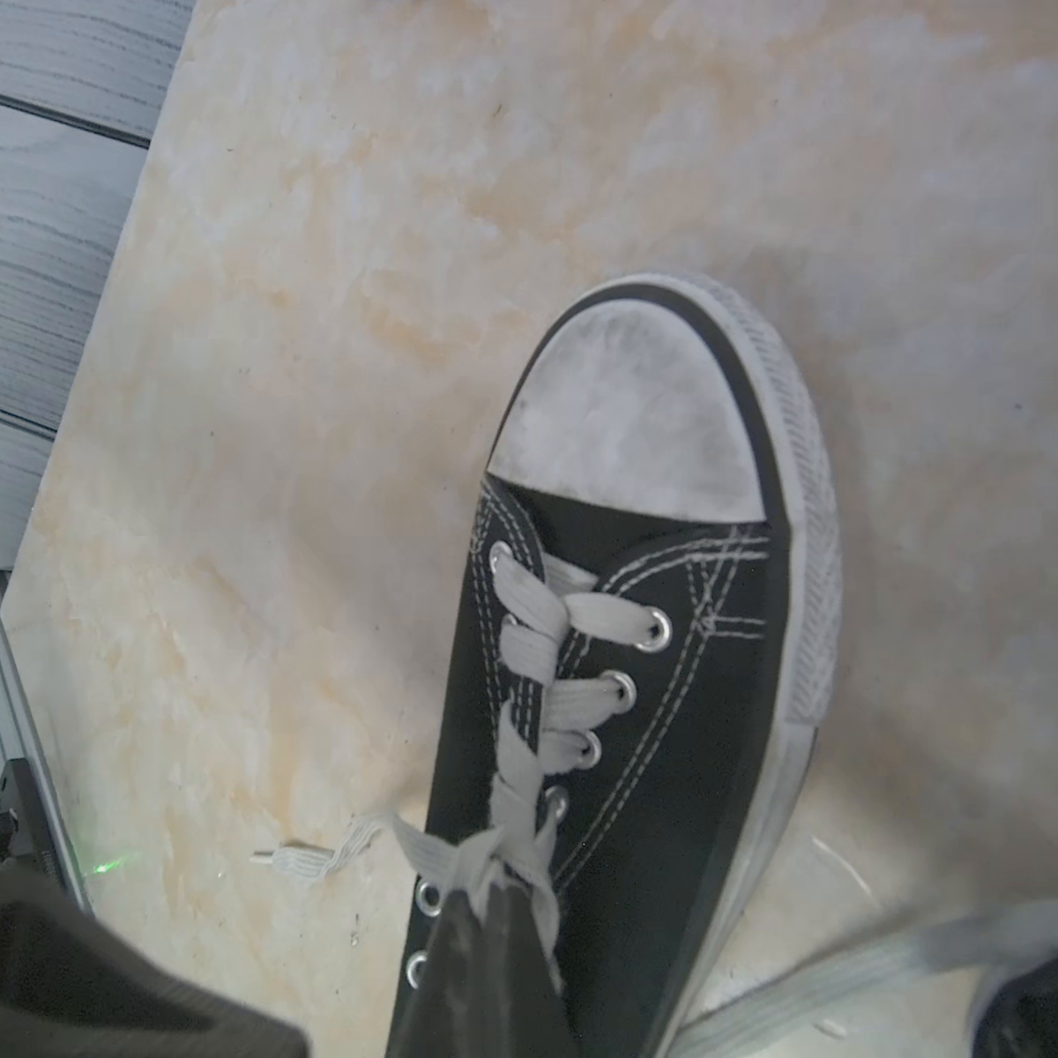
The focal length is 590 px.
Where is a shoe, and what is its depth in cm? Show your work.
Pixel: (651, 585)
Endpoints: (458, 620), (823, 715)
Span in the image = √((823 − 458)² + (715 − 620)²) = 377 px
True span ≈ 8.0 cm
Distance from the camera = focal length × true span ÷ span in the image = 590 × 8.0 ÷ 377 = 12.5 cm
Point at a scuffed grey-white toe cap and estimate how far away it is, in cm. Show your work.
Pixel: (622, 431)
Endpoints: (525, 379), (748, 435)
Span in the image = √((748 − 525)² + (435 − 379)²) = 230 px
True span ≈ 5.2 cm
Distance from the camera = focal length × true span ÷ span in the image = 590 × 5.2 ÷ 230 = 13.3 cm
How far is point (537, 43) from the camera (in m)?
0.203
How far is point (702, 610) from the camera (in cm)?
11.5
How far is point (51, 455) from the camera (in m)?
0.471
